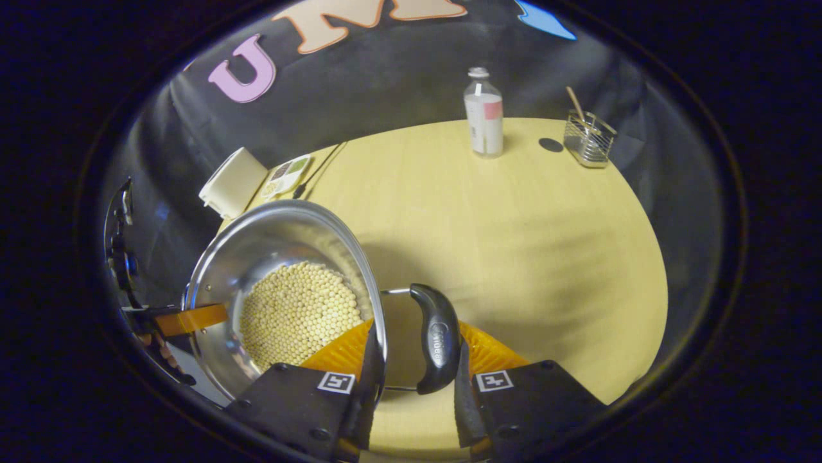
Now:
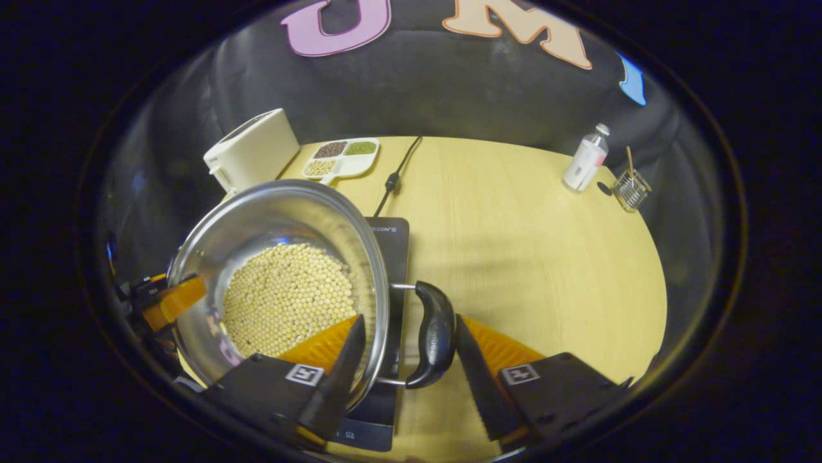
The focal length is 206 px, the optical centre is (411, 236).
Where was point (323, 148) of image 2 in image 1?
[277, 170]
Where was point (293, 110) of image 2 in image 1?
[253, 145]
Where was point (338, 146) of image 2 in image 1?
[286, 167]
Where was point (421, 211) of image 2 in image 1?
hidden
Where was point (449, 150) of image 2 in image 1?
[360, 150]
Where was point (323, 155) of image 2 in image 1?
[276, 177]
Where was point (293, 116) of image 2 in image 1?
[254, 149]
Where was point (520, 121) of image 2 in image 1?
[423, 99]
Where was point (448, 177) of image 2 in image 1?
[345, 176]
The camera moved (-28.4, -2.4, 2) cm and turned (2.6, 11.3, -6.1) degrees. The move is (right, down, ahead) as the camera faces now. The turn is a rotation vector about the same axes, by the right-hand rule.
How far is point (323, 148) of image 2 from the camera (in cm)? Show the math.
Same point in image 1: (277, 170)
Lens distortion: too large to triangulate
Depth ~ 42.8 cm
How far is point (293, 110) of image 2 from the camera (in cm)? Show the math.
Same point in image 1: (253, 145)
Lens distortion: too large to triangulate
Depth ~ 35.8 cm
